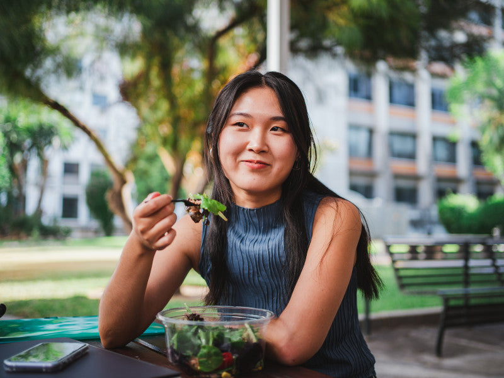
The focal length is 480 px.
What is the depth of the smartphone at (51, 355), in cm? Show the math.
Edges: (4, 359), (77, 359)
Actual span across the view: about 10.5 cm
Apparent span = 77 - 4 = 73 px
Distance from the camera = focal length * actual span / apparent span = 480 * 10.5 / 73 = 69.0 cm
